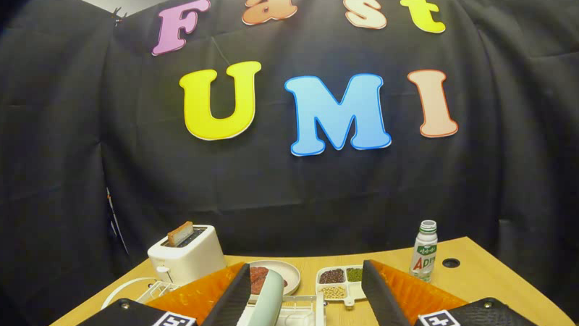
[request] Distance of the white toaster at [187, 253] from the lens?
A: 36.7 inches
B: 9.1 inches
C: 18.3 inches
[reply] C
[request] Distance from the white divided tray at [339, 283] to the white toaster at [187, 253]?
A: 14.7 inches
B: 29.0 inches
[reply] A
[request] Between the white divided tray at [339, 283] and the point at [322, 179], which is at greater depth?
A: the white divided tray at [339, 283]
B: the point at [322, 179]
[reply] B
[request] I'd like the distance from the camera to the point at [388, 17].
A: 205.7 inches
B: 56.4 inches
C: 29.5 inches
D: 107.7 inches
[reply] C
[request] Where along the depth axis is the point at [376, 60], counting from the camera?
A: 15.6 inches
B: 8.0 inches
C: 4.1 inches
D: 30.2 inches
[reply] D
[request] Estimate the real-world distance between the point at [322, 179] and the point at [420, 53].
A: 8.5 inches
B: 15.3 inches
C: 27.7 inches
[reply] C
